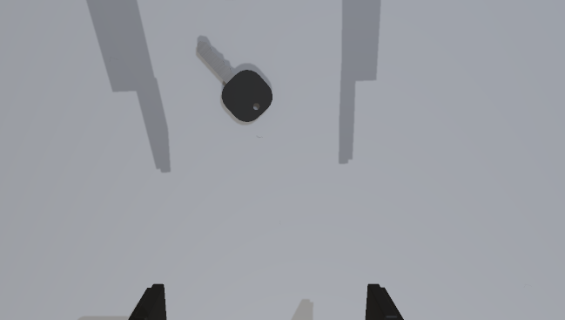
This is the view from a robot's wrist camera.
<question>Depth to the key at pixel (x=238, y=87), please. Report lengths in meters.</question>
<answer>0.215 m</answer>
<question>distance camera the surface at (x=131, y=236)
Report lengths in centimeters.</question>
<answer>22.6 cm</answer>
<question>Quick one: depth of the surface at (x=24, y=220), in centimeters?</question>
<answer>21.9 cm</answer>
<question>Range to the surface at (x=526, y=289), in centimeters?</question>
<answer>25.6 cm</answer>
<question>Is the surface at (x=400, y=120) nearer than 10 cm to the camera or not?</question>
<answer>No</answer>
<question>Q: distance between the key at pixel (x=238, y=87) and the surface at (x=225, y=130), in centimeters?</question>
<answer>2.7 cm</answer>
